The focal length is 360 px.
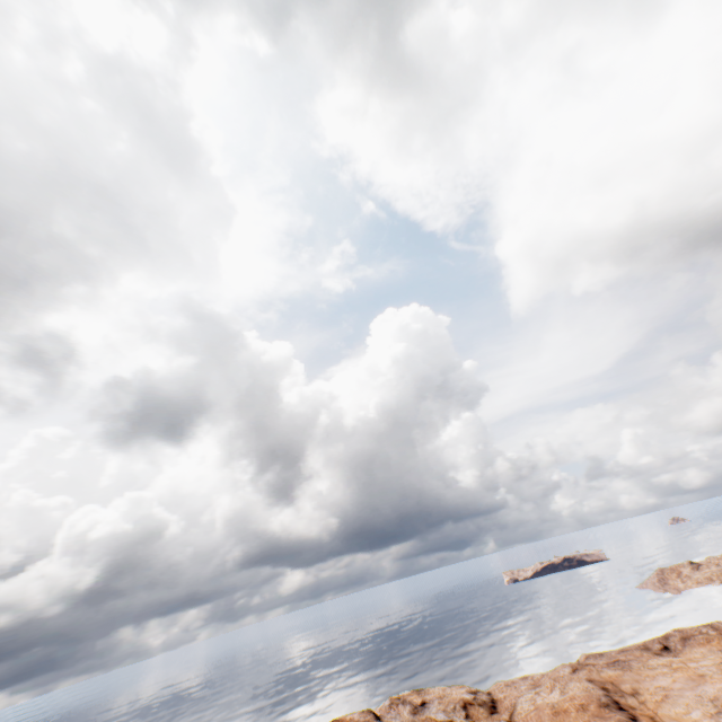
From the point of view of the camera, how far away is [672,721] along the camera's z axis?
2681cm

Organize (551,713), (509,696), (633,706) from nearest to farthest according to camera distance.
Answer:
(551,713) → (633,706) → (509,696)

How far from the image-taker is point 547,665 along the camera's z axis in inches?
2749

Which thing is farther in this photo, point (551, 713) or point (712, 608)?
point (712, 608)

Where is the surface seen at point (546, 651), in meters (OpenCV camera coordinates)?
(39.33, 61.56, 76.50)

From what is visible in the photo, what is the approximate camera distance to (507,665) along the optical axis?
2948 inches

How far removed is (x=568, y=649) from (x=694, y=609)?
29830 mm

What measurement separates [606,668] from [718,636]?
2166 centimetres

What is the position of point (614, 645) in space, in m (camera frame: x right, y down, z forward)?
(49.37, 55.53, 70.38)

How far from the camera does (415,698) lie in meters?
34.0

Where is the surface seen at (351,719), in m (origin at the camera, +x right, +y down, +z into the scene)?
(-0.71, 26.48, 26.69)

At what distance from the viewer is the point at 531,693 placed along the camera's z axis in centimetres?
3428

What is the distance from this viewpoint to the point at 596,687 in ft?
104

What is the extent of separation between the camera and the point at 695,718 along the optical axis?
2647 centimetres

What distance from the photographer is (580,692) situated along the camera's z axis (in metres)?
30.6

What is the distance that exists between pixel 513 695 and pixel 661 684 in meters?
12.9

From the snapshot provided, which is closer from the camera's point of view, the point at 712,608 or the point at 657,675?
the point at 657,675

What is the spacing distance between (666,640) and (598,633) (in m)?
42.6

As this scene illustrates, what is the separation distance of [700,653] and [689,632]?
5.89m

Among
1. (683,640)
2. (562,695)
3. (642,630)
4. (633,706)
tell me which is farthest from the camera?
(642,630)

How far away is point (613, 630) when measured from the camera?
258 feet

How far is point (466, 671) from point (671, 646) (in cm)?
4770

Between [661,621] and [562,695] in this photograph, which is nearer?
[562,695]
